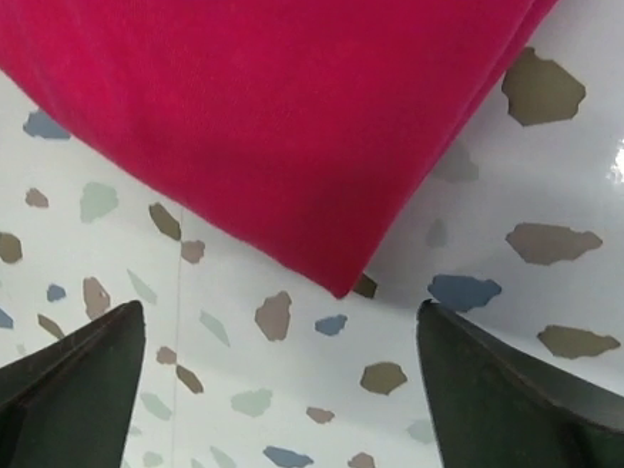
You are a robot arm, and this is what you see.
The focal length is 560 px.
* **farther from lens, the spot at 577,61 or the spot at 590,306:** The spot at 590,306
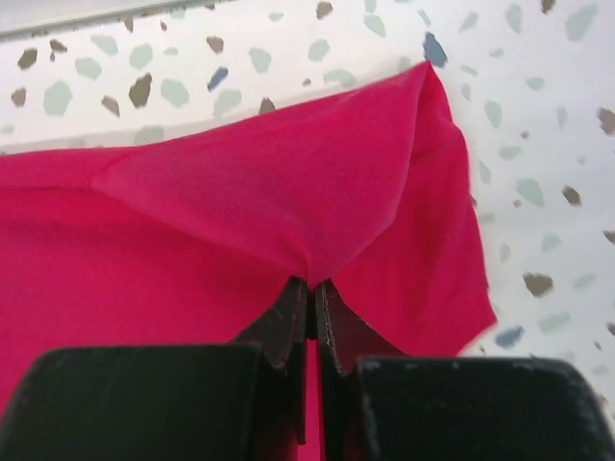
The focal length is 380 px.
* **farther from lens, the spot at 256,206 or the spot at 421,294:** The spot at 421,294
